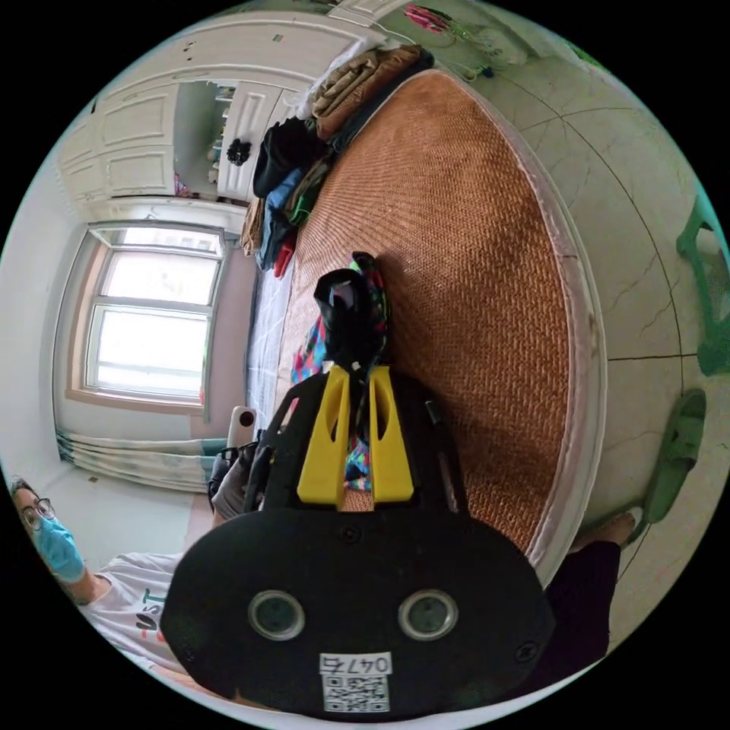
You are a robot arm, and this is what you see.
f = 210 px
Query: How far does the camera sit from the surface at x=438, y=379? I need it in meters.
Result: 0.166 meters
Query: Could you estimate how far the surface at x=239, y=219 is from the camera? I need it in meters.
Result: 1.634 meters
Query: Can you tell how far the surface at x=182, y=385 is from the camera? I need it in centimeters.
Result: 214.6 centimeters
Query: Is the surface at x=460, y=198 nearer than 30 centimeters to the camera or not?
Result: Yes
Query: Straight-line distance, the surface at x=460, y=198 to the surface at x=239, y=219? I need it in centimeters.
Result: 248.3 centimeters
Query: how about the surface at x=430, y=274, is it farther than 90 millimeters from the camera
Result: Yes
